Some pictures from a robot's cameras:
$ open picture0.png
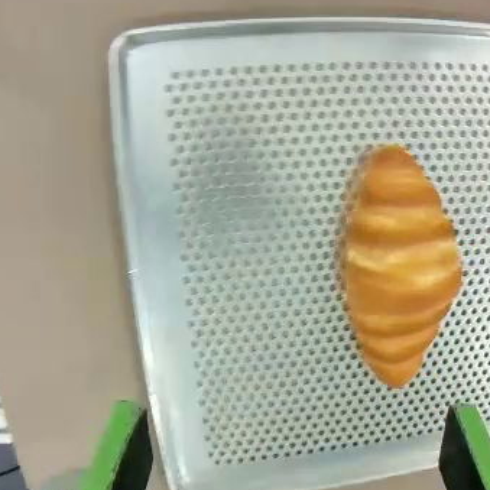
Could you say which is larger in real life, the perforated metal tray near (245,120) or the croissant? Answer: perforated metal tray
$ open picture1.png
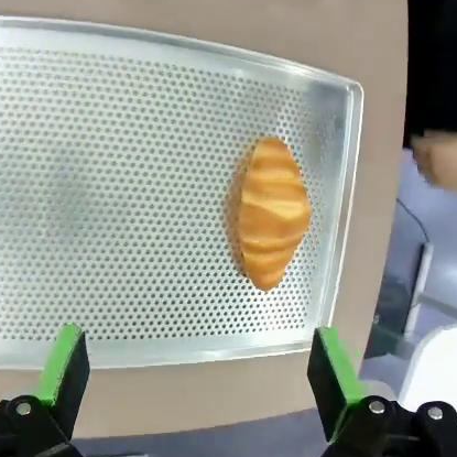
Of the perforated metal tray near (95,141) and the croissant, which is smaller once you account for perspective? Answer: croissant
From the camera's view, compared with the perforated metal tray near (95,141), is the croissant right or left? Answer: right
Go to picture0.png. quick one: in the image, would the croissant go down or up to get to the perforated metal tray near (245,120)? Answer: up
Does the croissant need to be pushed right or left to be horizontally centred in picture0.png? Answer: left
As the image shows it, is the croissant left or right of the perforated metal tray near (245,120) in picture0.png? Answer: right
